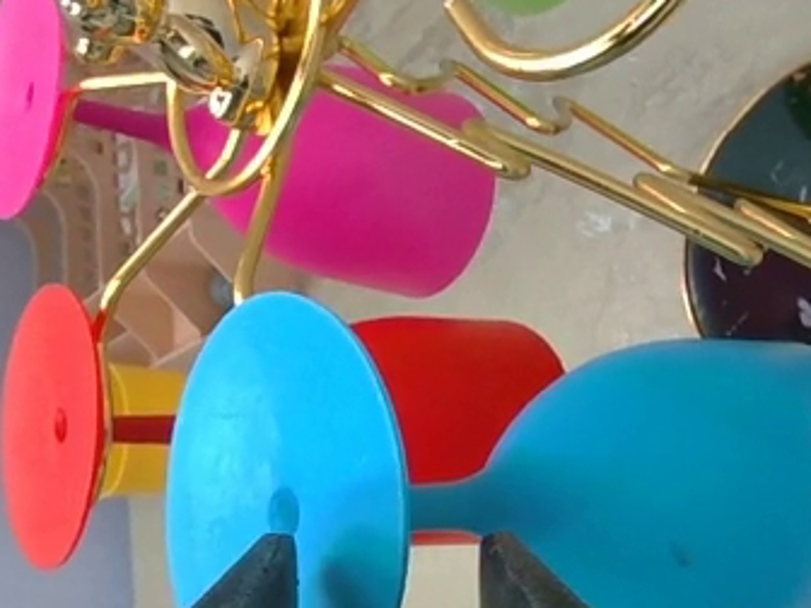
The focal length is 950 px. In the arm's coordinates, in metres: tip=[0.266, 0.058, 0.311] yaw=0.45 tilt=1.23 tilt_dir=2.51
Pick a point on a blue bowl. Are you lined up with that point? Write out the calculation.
Blue bowl: at (715, 488)
Spot straight below the gripper: (650, 537)
Gap right in the image ≈ 0.006 m
Gap up in the image ≈ 0.009 m
Image right, in the arm's axes = (cos(yaw), sin(yaw)) = (cos(0.45), sin(0.45)) = (0.900, 0.435)
Image up, in the arm's axes = (-sin(yaw), cos(yaw)) = (-0.435, 0.900)
Move = gap right × image right + gap up × image up = 0.006 × (0.900, 0.435) + 0.009 × (-0.435, 0.900) = (0.001, 0.011) m
Target = tip + move = (0.266, 0.058) + (0.001, 0.011) = (0.267, 0.069) m
Distance to move = √(0.001² + 0.011²) = 0.011 m
Lined up (within 0.02 m)? 0.011 < 0.02, so yes
